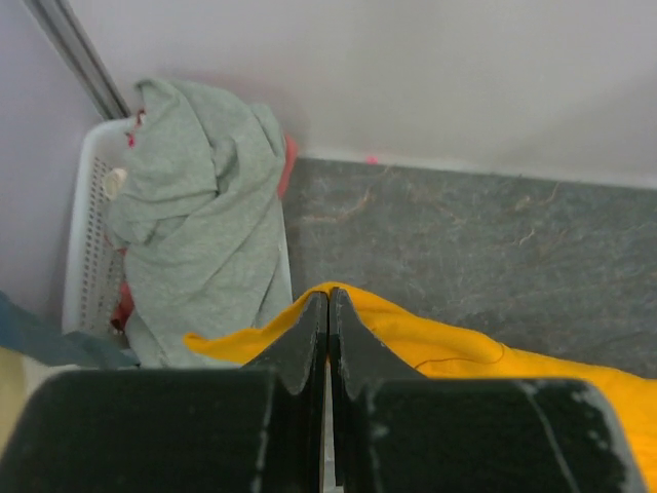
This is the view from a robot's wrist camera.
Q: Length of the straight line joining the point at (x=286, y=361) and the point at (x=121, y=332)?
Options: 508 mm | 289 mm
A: 508 mm
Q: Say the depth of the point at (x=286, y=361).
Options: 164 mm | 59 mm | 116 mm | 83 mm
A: 83 mm
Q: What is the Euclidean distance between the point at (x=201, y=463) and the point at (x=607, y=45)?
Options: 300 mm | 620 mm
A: 620 mm
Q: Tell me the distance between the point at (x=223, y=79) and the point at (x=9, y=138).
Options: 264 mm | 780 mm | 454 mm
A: 264 mm
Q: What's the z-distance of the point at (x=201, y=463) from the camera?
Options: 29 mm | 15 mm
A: 29 mm
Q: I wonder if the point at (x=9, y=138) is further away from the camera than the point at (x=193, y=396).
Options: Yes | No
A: Yes
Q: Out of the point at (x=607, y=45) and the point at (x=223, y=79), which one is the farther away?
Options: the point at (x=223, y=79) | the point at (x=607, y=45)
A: the point at (x=223, y=79)
